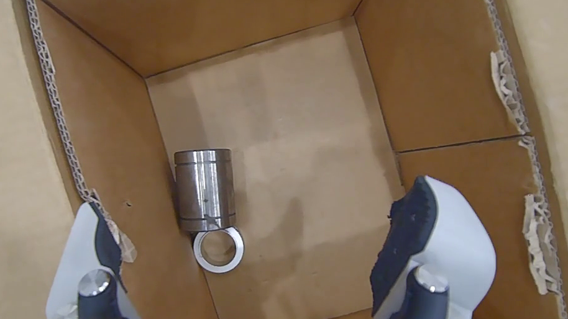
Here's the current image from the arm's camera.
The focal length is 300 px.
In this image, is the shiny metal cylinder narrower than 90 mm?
Yes
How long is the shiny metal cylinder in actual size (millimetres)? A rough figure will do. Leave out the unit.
68
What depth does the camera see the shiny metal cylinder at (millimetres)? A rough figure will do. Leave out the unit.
252
